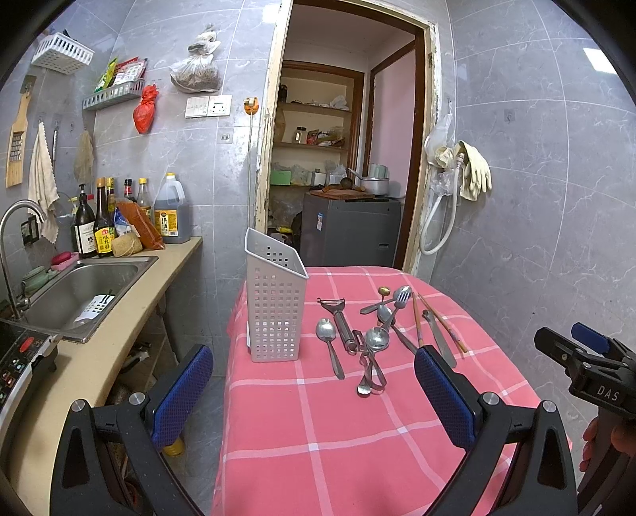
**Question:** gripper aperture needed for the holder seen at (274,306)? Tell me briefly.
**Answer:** 7.1 cm

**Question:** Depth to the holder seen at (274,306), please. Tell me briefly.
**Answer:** Around 30.0 cm.

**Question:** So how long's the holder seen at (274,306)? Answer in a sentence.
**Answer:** I'd put the holder seen at (274,306) at 18.5 cm.

